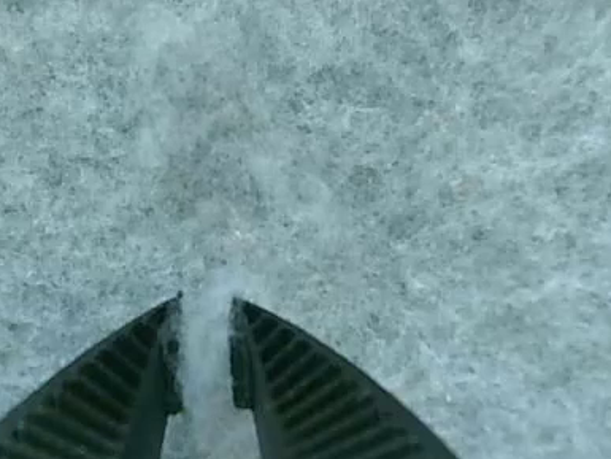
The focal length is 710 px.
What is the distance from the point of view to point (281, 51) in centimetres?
13.8

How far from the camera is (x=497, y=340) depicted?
136 mm

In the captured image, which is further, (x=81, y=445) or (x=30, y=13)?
(x=30, y=13)

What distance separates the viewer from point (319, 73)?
138mm

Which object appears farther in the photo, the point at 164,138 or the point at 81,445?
the point at 164,138

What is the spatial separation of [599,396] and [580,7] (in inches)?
2.80

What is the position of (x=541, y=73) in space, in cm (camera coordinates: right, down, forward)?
(4.4, -2.9, 13.9)

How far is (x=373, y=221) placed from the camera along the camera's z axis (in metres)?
0.14

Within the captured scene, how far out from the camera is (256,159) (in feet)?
0.45

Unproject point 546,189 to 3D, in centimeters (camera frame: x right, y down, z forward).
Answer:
(4.4, -0.7, 13.8)

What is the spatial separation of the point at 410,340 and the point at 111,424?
0.06 m

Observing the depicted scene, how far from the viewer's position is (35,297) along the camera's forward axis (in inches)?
5.31

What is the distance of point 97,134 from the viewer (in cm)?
13.6

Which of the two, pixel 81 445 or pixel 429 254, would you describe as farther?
pixel 429 254

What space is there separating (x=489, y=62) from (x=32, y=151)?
0.292 ft

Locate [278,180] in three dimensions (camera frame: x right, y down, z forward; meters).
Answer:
(-0.005, -0.009, 0.136)

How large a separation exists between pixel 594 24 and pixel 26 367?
12.5 cm

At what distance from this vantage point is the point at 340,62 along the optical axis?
5.43 inches

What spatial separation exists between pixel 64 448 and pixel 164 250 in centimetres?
5.3

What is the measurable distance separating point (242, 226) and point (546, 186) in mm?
57

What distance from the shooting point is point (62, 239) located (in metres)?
0.14
